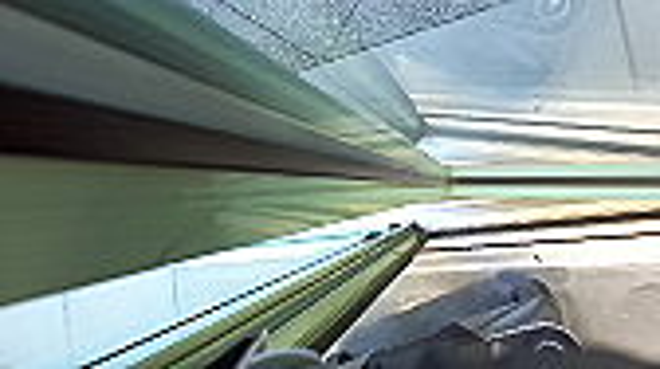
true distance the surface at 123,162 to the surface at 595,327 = 107 cm
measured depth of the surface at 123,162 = 14 cm
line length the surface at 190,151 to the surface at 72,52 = 6 cm
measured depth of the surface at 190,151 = 17 cm
